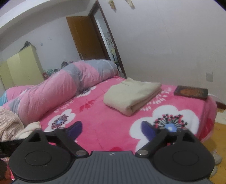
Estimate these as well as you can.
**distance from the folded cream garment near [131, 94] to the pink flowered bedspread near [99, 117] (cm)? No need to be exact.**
18

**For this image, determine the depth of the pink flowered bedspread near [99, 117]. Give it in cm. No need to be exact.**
48

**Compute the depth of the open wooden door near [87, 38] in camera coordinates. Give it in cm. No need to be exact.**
218

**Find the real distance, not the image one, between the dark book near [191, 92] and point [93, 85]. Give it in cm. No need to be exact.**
81

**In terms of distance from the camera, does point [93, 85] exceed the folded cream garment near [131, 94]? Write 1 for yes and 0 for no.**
1

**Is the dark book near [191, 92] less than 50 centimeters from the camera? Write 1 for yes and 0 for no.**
1

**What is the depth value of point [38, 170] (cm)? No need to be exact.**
4

